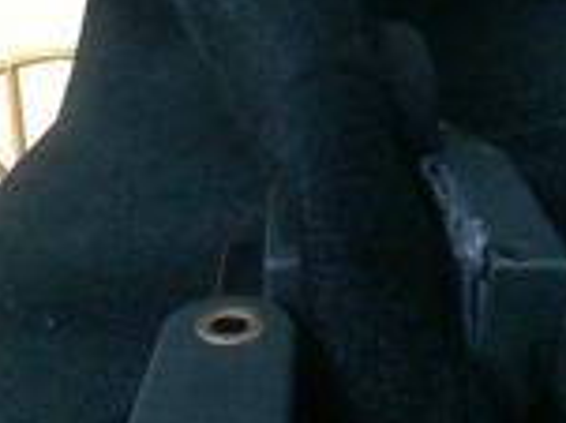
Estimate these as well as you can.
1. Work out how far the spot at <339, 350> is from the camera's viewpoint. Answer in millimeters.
The camera depth at the spot at <339, 350> is 77 millimetres.
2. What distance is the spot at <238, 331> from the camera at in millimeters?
The spot at <238, 331> is at a depth of 78 millimetres.
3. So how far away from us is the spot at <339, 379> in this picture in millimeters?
From the viewpoint of this photo, the spot at <339, 379> is 76 millimetres away.
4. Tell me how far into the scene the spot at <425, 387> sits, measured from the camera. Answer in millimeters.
In this image, the depth of the spot at <425, 387> is roughly 75 millimetres.
